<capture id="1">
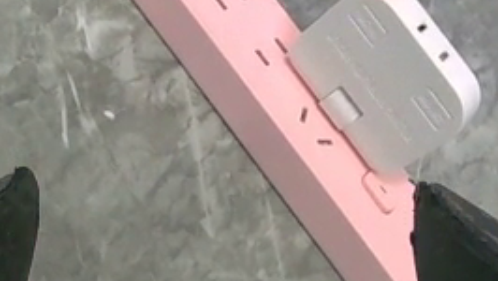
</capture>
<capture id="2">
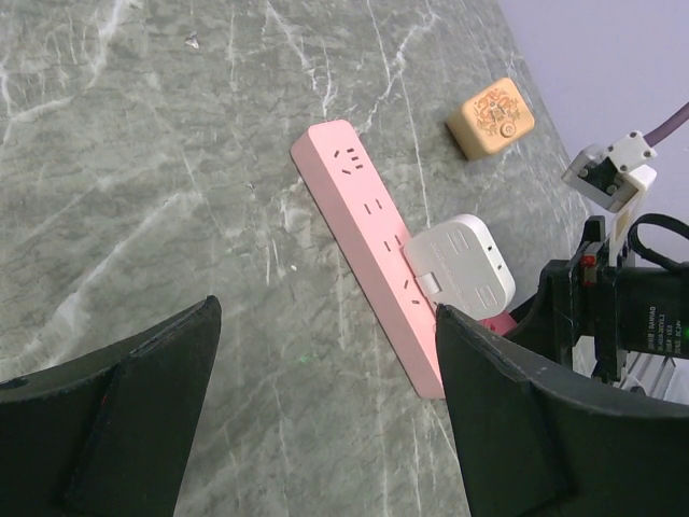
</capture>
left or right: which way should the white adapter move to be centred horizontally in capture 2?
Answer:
Left.
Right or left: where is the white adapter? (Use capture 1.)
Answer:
Right.
